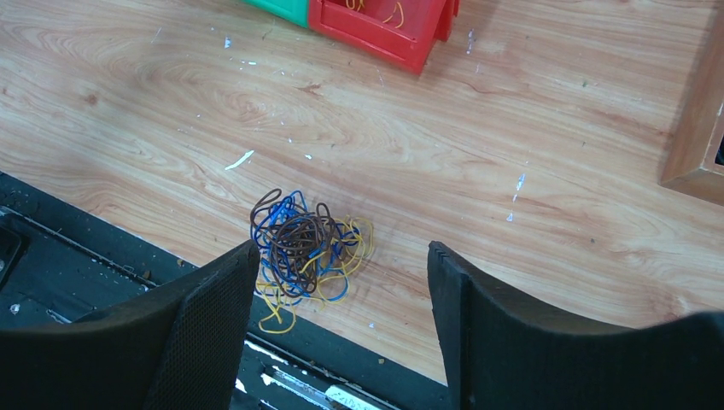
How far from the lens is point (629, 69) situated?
0.311 meters

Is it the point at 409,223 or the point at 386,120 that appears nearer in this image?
the point at 409,223

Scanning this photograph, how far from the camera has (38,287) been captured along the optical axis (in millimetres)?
378

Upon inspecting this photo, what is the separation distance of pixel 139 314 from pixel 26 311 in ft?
1.401

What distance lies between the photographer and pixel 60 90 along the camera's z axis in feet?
1.405

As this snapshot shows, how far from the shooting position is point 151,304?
84 mm

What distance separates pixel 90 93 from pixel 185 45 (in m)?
0.126

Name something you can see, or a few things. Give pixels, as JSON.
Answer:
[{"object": "cables", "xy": [303, 244]}]

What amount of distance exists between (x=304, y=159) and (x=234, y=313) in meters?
0.246

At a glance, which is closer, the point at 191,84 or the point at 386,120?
the point at 386,120

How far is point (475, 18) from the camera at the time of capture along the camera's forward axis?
1.139 ft

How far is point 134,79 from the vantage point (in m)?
0.411

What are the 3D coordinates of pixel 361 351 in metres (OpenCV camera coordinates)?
(0.003, 0.129, 0.317)

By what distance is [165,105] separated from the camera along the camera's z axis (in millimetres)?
396

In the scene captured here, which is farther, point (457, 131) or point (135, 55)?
point (135, 55)

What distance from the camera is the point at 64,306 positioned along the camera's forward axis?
37.0cm

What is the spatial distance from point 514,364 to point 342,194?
27.6 cm

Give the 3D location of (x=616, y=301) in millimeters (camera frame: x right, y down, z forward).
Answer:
(199, 76, 280)
